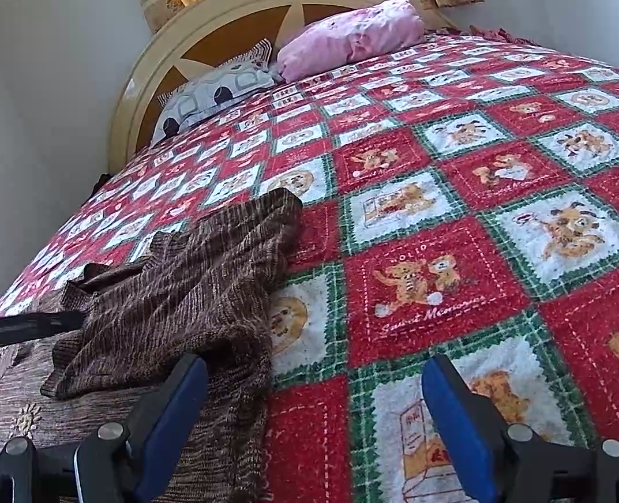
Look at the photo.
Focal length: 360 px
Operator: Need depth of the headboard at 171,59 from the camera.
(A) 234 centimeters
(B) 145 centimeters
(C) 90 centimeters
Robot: (B) 145 centimeters
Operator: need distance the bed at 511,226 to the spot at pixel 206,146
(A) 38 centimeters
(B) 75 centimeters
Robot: (B) 75 centimeters
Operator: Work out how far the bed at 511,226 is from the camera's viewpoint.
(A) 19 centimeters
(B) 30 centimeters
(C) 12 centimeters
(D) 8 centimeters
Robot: (A) 19 centimeters
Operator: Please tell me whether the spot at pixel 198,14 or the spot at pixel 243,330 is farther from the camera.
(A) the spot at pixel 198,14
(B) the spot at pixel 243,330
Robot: (A) the spot at pixel 198,14
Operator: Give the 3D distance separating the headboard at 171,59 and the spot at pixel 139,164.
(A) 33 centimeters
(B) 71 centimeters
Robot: (B) 71 centimeters
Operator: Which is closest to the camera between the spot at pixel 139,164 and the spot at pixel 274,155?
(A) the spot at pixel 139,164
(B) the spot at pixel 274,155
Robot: (B) the spot at pixel 274,155
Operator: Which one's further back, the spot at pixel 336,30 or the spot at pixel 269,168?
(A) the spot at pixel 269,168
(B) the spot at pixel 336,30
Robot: (B) the spot at pixel 336,30
